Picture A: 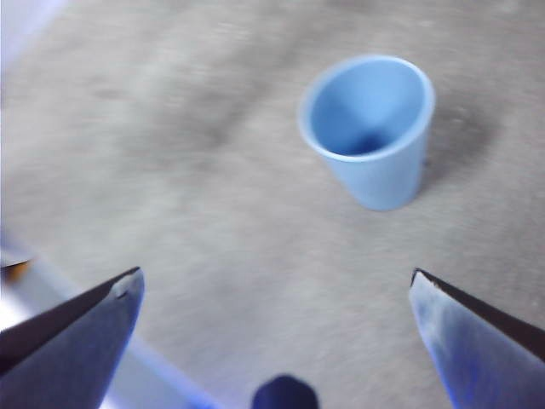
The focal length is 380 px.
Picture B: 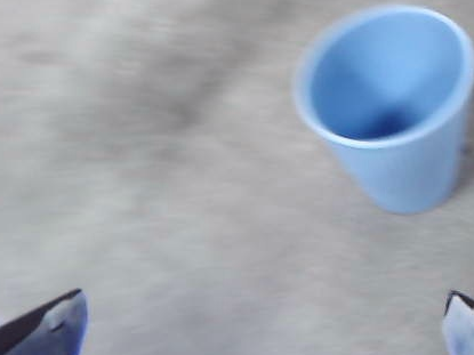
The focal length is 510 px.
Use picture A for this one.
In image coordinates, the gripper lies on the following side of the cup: left.
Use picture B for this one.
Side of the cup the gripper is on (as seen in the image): left
